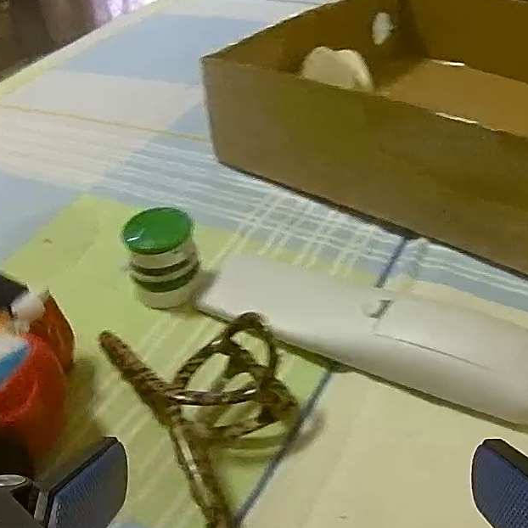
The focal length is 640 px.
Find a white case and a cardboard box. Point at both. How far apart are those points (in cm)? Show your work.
White case: pixel (477, 361), depth ≈ 21.0 cm
Cardboard box: pixel (472, 138), depth ≈ 24.0 cm
Gap across the image ≈ 8.5 cm
Depth gap = 24.0 - 21.0 = 3.0 cm
Straight-line distance = sqrt(gap across the image^2 + depth gap^2) = sqrt(8.5^2 + 3.0^2) = 9.0 cm
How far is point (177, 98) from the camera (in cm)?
42.7
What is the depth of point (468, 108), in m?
0.391
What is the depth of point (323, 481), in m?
0.198
